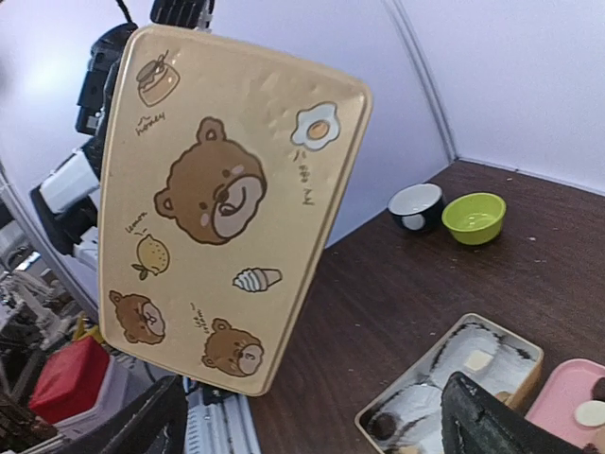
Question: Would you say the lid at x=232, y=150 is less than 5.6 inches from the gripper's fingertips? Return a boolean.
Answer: true

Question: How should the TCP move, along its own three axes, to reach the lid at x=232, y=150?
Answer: Move the gripper 3.6 centimeters left, 6.2 centimeters up and 7.8 centimeters forward.

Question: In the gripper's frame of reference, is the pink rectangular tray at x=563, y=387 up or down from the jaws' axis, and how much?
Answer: Move the gripper 17.0 centimeters down.

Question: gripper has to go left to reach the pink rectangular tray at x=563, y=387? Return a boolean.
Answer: false

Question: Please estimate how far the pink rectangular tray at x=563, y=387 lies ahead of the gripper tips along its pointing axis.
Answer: 8.7 centimeters in the pointing direction.

